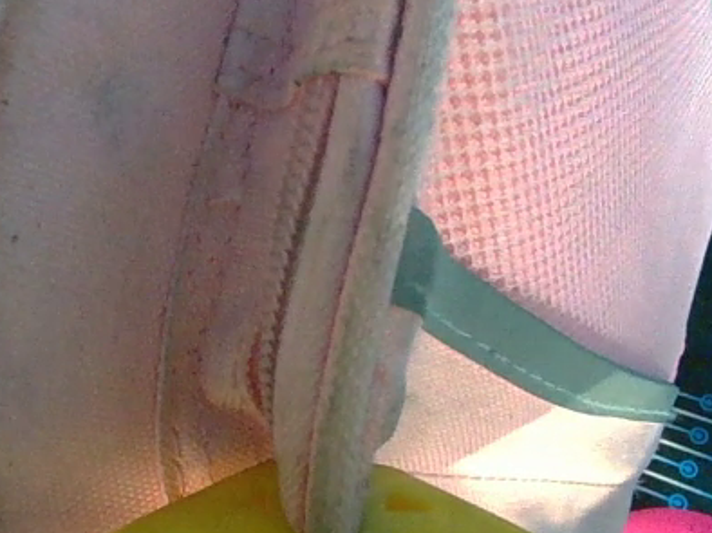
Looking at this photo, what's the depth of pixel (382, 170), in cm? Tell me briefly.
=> Pixel (382, 170) sits 7 cm from the camera.
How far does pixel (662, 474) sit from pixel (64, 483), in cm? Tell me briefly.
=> distance from pixel (64, 483) to pixel (662, 474) is roughly 79 cm
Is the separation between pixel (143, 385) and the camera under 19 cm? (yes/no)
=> Yes.
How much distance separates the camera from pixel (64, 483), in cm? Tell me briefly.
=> In camera coordinates, pixel (64, 483) has a depth of 10 cm.
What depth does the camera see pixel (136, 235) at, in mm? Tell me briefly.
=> From the viewpoint of this photo, pixel (136, 235) is 92 mm away.
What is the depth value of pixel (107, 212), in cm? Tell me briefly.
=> The distance from the camera to pixel (107, 212) is 9 cm.
